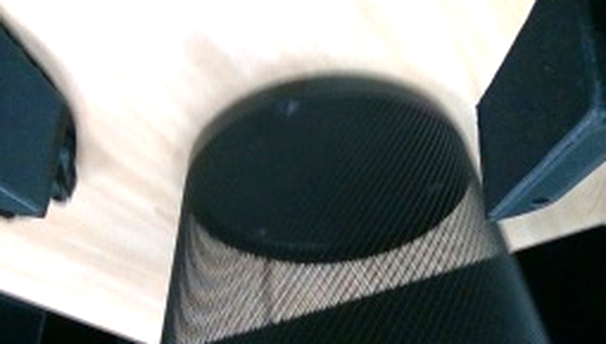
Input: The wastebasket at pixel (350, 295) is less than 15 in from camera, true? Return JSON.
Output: {"estimate": true}
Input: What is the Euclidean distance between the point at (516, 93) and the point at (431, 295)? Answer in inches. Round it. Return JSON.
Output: {"estimate_in": 6}
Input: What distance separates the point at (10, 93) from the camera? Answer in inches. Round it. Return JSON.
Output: {"estimate_in": 3}
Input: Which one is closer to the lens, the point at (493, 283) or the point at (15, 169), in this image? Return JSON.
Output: {"estimate": "point at (15, 169)"}
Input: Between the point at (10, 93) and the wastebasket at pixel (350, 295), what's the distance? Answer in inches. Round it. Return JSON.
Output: {"estimate_in": 6}
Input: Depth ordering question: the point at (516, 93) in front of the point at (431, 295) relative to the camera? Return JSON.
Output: {"estimate": true}
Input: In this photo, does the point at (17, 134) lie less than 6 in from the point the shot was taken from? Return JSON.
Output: {"estimate": true}
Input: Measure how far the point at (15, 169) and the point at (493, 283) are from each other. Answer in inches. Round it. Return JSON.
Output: {"estimate_in": 8}
